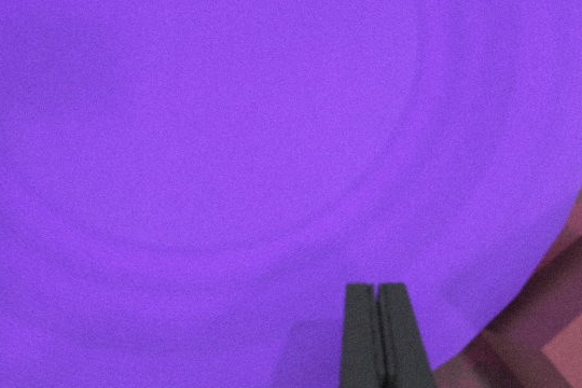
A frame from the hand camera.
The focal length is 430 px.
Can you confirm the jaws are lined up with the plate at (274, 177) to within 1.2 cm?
No.
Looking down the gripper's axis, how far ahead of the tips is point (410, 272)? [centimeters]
1.4 cm.
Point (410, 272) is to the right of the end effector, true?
Yes.
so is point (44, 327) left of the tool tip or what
Yes.
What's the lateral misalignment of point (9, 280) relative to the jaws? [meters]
0.098 m left.
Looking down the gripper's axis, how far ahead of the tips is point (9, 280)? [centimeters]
1.6 cm.
